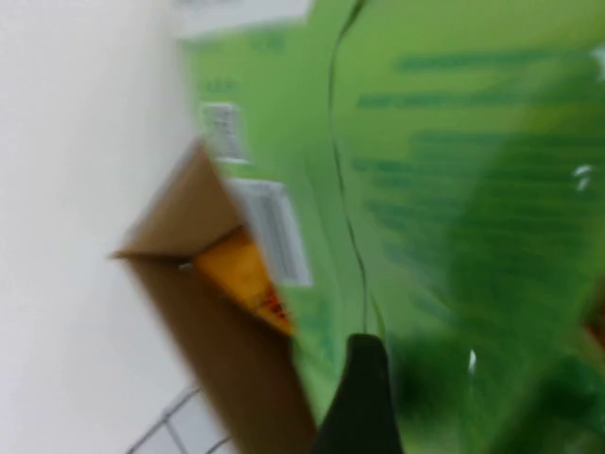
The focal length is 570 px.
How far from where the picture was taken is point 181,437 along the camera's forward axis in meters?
0.431

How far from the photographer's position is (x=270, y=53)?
5.29 inches

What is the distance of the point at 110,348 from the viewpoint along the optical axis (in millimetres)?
382

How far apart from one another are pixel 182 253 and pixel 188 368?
2.50 inches

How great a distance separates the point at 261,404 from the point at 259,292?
0.152 ft

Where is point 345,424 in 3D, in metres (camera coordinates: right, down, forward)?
(0.006, 0.026, 0.077)

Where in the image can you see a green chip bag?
(455, 189)

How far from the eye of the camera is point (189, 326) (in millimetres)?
230

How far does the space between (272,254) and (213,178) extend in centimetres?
7.8

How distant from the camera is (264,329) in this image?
10.16 inches

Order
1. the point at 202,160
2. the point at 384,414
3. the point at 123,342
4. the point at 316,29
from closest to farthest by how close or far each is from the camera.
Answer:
the point at 384,414 < the point at 316,29 < the point at 202,160 < the point at 123,342

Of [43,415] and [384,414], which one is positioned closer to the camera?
[384,414]

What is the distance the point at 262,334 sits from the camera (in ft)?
0.838

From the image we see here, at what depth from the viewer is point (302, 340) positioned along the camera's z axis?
0.563 ft

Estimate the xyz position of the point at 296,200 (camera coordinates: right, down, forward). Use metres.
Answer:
(-0.001, -0.009, 0.144)

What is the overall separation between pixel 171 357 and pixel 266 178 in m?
0.269

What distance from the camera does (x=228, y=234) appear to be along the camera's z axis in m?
0.267
